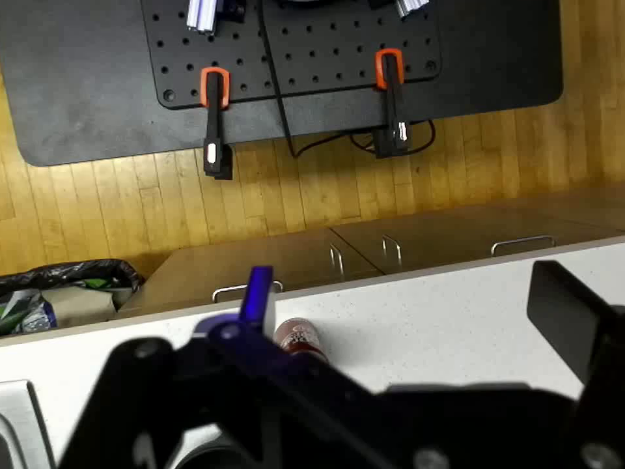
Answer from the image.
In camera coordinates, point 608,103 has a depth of 152.7 centimetres.
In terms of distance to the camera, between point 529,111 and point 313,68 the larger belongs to point 529,111.
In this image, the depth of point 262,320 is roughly 12.8 centimetres.
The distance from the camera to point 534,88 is 54.4 centimetres.
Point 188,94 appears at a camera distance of 47.3 centimetres.
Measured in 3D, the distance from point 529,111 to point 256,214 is 90.3 centimetres.
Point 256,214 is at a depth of 140.2 centimetres.
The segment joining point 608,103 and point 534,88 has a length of 122.8 centimetres.
